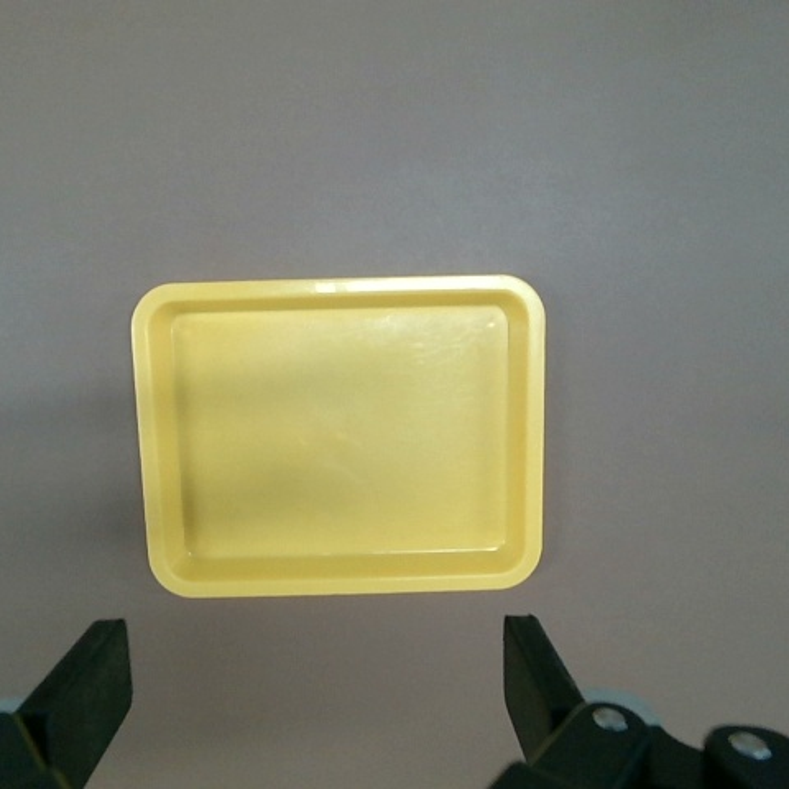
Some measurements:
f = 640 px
Check whether the yellow tray measures more than 0.8 metres from side to side. (yes/no) Answer: no
Checking: how far is the yellow tray from my camera right now? In meters, please. Answer: ~0.525 metres
